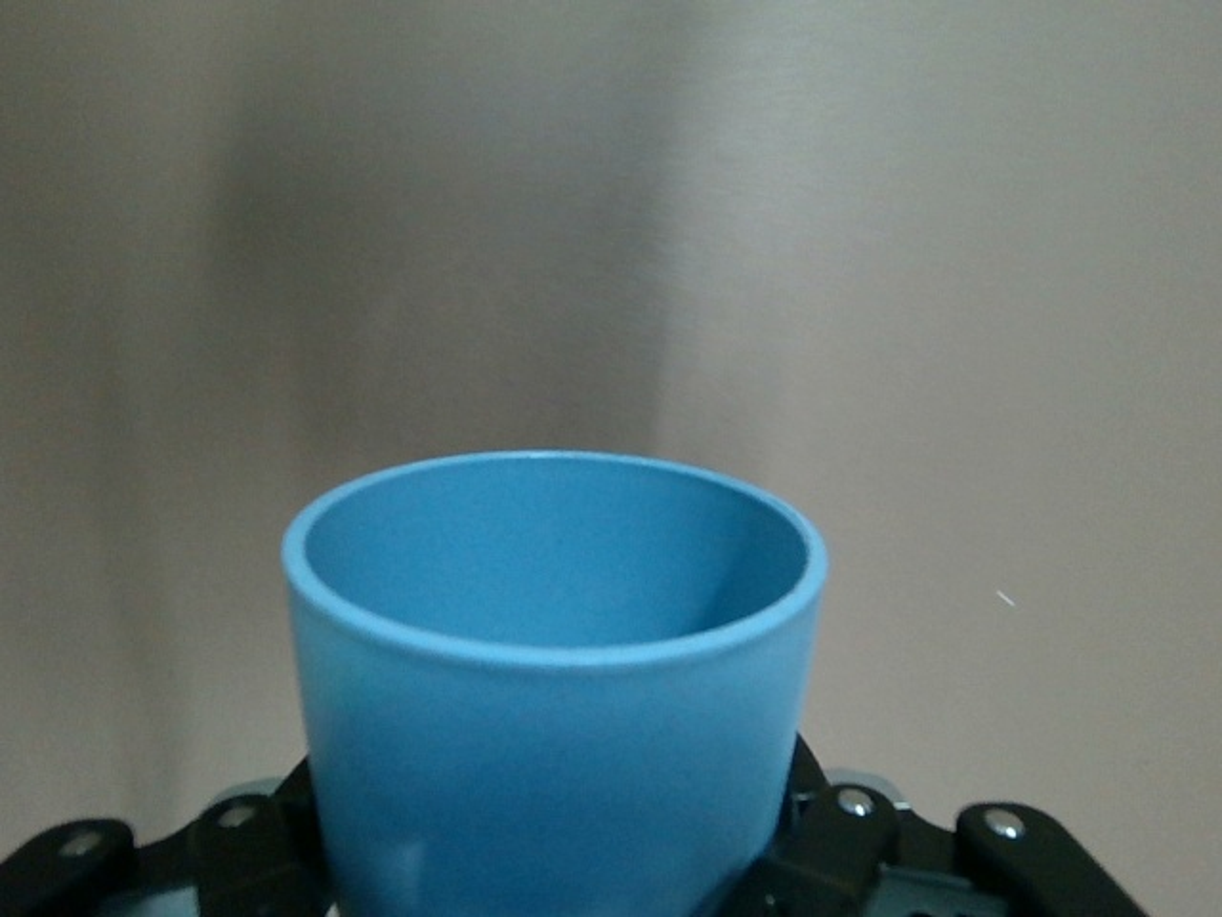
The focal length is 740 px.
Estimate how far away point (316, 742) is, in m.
0.10
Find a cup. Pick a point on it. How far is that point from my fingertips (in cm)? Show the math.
Where the fingertips would meet: pixel (567, 730), depth ~ 16.4 cm
Cup: pixel (562, 715), depth ~ 8.5 cm
Ahead = object depth - fingertip depth = 8.5 - 16.4 = -7.9 cm
Right of the fingertips ~ 0.5 cm
Down from the fingertips ~ -3.1 cm
Distance = sqrt(ahead**2 + right**2 + down**2) = sqrt((-7.9)**2 + 0.5**2 + (-3.1)**2) = 8.5 cm
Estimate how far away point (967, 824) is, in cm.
10.5
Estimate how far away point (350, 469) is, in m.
0.21
